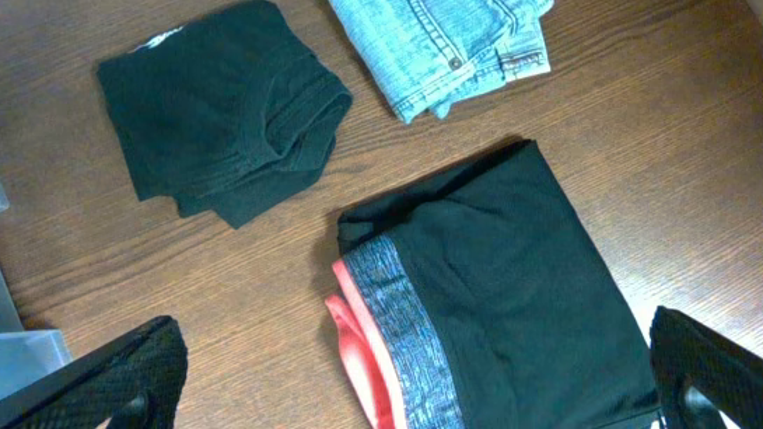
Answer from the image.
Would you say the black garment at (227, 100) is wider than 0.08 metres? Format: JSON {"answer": true}
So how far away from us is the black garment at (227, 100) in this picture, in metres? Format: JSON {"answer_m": 0.338}
